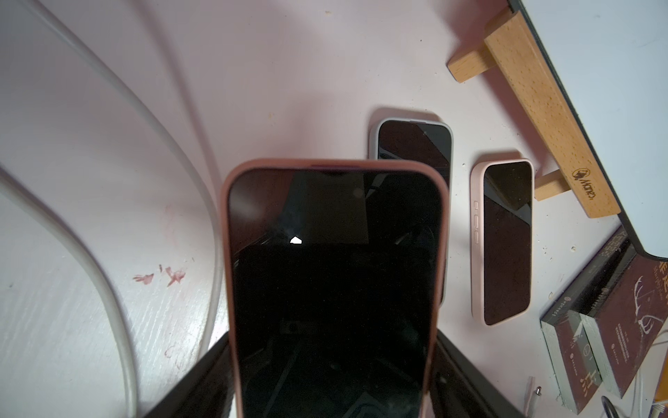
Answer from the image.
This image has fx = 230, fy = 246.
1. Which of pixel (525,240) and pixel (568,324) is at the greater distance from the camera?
pixel (568,324)
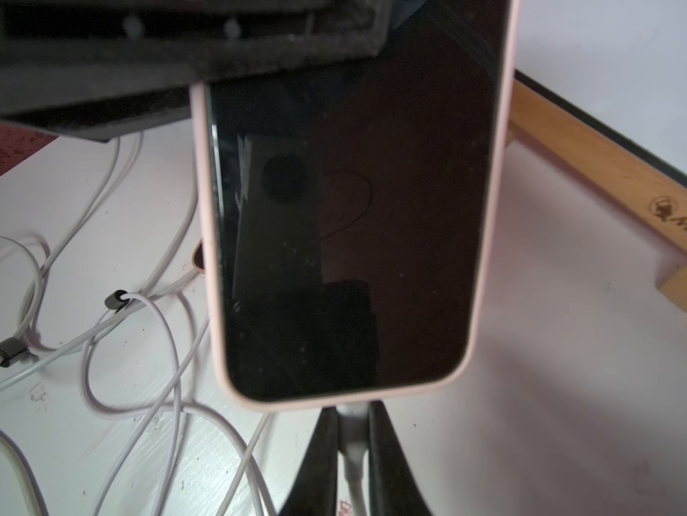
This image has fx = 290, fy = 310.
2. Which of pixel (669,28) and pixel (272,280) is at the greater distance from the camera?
pixel (669,28)
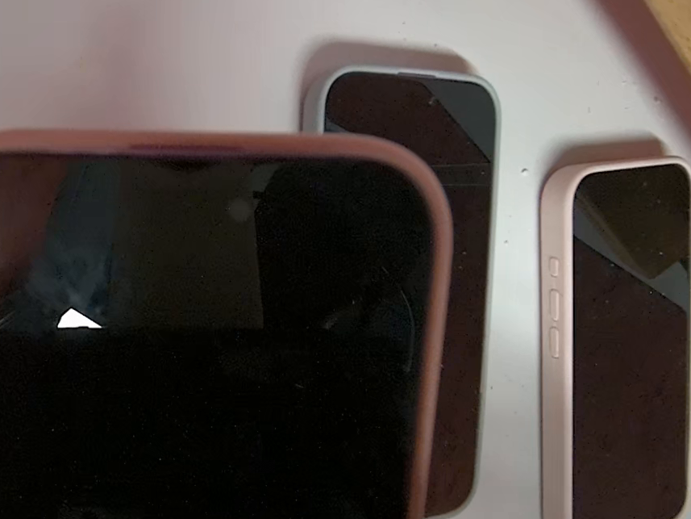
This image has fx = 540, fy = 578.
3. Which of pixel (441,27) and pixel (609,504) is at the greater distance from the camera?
pixel (609,504)
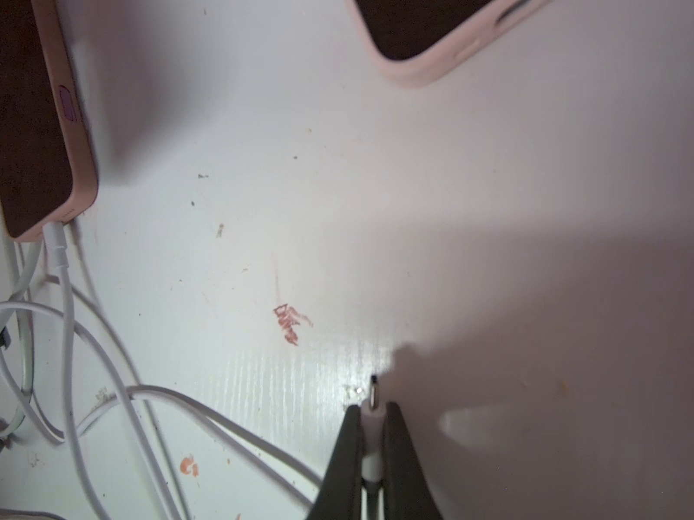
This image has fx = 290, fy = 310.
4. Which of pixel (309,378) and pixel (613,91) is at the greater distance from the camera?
pixel (309,378)
